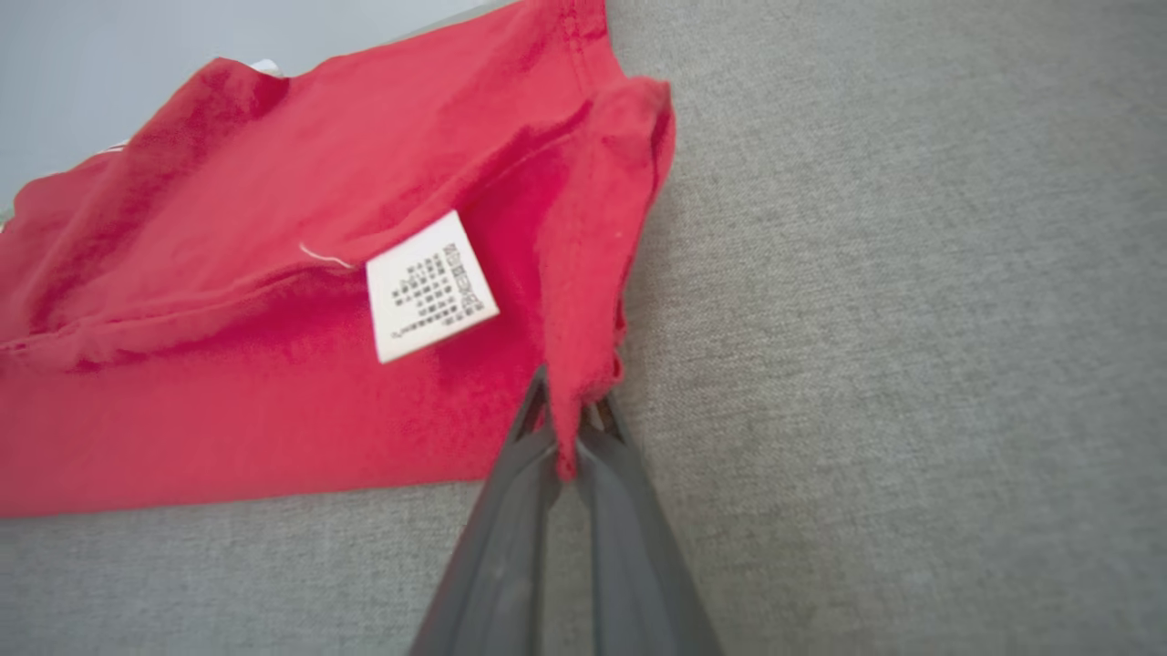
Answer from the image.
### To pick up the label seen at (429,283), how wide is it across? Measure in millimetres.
Maybe 27 millimetres.

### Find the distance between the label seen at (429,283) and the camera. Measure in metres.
It's about 0.102 metres away.

